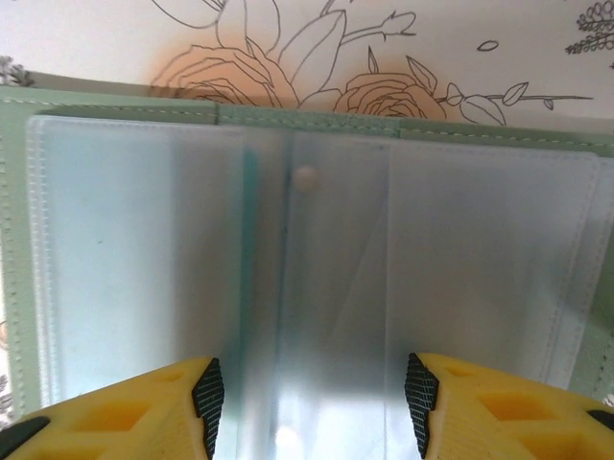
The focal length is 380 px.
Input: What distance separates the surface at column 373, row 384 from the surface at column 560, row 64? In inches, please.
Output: 3.4 inches
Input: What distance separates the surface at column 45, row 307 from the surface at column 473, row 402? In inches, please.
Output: 4.1 inches
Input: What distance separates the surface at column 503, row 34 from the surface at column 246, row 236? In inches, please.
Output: 2.9 inches
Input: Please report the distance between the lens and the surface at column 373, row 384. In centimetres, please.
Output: 9.2 centimetres
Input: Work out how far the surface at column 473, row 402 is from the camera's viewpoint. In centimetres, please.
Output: 6.6 centimetres
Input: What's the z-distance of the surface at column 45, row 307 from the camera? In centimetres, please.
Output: 9.8 centimetres
